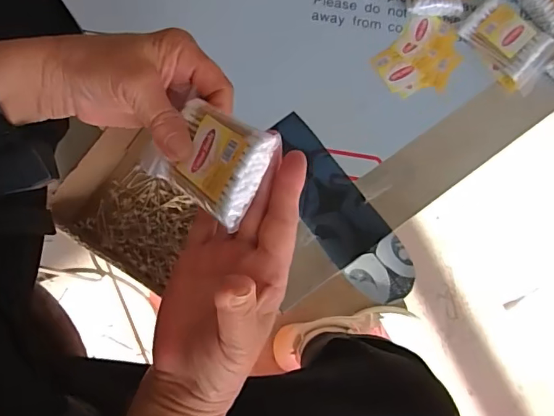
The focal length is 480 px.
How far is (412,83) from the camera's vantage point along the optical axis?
0.477m

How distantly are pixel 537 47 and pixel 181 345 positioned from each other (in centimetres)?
43.0

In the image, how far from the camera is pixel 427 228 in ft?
2.996

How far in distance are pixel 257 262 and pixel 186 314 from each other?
0.056 m

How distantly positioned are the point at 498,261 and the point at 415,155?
559mm

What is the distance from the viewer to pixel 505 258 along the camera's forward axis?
36.54 inches

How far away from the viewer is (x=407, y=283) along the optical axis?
0.441m

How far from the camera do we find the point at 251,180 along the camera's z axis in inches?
10.59

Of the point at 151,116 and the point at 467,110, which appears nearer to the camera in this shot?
the point at 151,116

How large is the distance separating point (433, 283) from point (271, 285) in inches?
26.90

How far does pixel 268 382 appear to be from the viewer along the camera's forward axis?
1.361 feet

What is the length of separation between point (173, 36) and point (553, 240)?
87.6cm

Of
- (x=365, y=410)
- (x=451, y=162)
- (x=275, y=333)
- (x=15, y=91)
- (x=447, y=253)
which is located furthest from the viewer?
(x=447, y=253)

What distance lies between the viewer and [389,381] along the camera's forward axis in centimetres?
39.9

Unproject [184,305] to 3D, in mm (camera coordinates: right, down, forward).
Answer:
(-59, 61, 302)

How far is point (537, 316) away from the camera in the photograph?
90.5 cm

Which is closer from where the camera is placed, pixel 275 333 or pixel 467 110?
pixel 467 110

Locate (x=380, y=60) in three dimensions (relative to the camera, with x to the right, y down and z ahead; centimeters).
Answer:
(10.4, -15.0, 48.3)

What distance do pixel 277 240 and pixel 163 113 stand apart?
10.4 centimetres

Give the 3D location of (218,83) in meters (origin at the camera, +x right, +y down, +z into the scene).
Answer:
(-0.039, -0.081, 0.303)

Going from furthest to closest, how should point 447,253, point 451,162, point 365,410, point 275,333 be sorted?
point 447,253 → point 275,333 → point 451,162 → point 365,410

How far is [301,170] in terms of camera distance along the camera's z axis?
0.297m

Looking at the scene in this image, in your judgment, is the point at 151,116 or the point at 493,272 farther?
the point at 493,272
